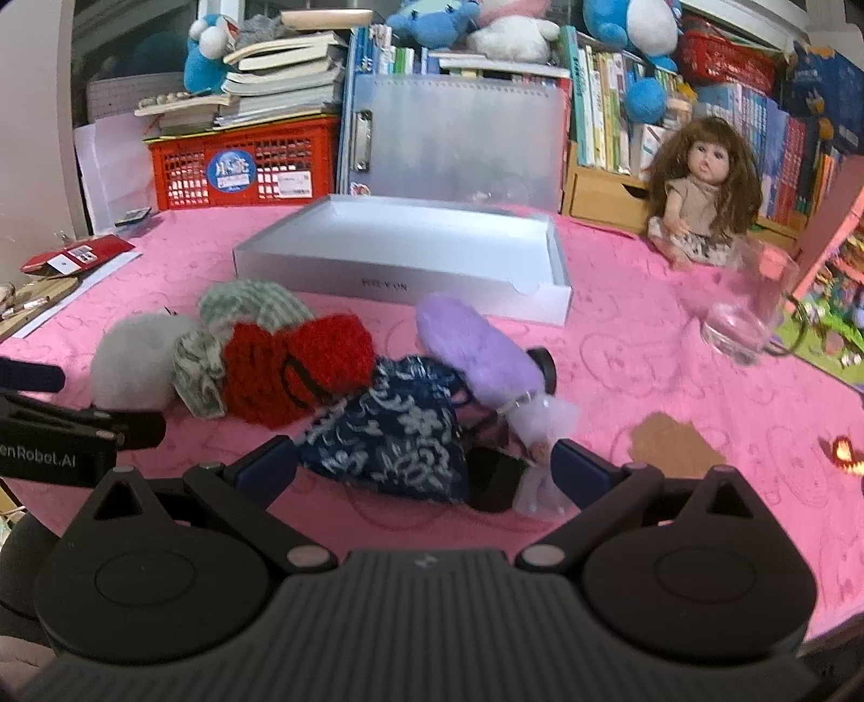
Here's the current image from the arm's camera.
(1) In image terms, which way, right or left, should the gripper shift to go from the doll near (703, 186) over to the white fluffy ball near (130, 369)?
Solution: left
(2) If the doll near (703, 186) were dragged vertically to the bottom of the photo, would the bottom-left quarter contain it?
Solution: no
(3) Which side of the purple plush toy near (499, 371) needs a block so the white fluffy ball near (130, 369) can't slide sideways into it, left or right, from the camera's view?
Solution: left
